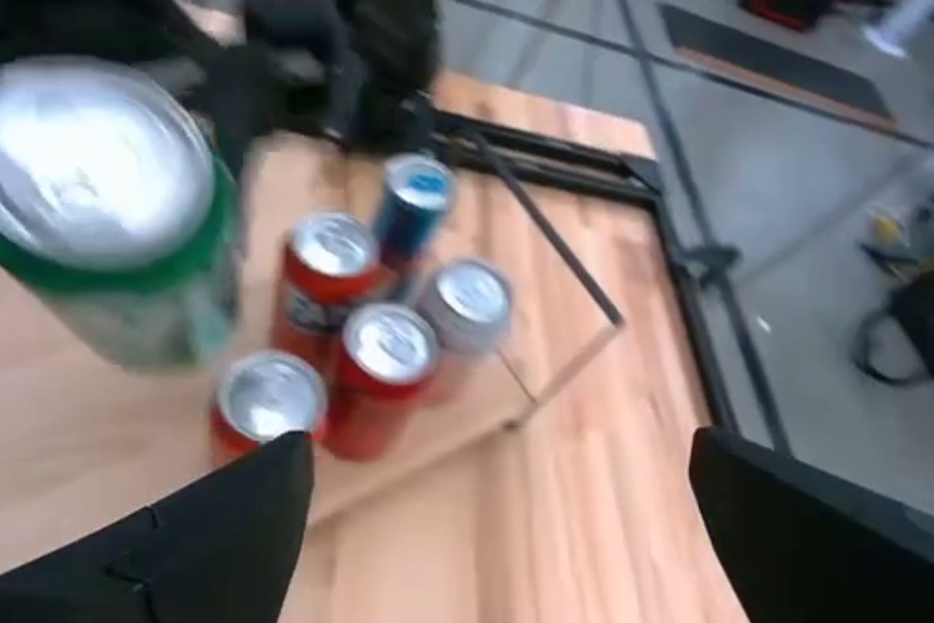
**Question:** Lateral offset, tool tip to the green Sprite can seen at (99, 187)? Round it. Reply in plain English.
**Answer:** About 4 in to the left.

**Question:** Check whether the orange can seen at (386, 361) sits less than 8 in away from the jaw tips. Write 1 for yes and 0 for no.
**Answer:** 0

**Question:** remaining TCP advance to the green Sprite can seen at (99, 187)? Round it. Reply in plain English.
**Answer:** 2 in or so.

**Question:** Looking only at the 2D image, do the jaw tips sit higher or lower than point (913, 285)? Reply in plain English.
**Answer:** In the 2D image, the jaw tips appear lower than point (913, 285).

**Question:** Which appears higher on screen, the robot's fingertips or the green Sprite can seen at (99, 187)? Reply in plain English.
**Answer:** In the photo, the green Sprite can seen at (99, 187) appears higher than the robot's fingertips.

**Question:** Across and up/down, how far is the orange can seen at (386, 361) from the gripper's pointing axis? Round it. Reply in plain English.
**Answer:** Move the gripper 2 in to the left and 3 in down.

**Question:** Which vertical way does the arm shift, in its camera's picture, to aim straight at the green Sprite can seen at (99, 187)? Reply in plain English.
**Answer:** Up, as the camera sees it.

